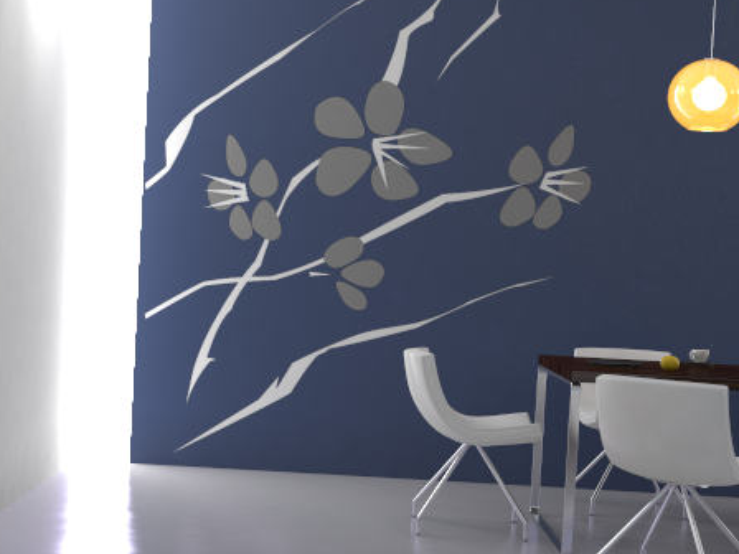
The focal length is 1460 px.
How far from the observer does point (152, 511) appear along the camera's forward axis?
6.60m

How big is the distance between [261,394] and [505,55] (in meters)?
2.31

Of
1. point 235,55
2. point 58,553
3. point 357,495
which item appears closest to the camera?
point 58,553

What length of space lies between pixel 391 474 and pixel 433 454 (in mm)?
255

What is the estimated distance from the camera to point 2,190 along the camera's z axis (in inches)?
243

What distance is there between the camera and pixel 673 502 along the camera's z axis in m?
7.85

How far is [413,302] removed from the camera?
8128mm

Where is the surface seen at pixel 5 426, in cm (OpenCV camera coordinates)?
(-162, 66, 642)

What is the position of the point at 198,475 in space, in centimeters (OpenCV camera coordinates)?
(-92, 107, 780)

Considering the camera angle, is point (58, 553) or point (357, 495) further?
point (357, 495)

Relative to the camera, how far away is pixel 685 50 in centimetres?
813

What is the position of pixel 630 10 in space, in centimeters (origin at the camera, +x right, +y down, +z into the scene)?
(143, -146, 813)

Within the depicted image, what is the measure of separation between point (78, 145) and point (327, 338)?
172cm

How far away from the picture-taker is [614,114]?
8.13 metres

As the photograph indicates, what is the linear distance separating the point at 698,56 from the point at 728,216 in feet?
2.92

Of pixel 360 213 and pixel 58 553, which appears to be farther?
pixel 360 213

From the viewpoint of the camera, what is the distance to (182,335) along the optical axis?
8.12 meters

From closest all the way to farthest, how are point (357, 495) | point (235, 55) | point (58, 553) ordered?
point (58, 553) < point (357, 495) < point (235, 55)

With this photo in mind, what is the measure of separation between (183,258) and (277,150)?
79cm

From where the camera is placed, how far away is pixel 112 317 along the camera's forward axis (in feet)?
27.6

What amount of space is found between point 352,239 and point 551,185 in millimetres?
1139

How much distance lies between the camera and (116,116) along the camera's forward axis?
841cm
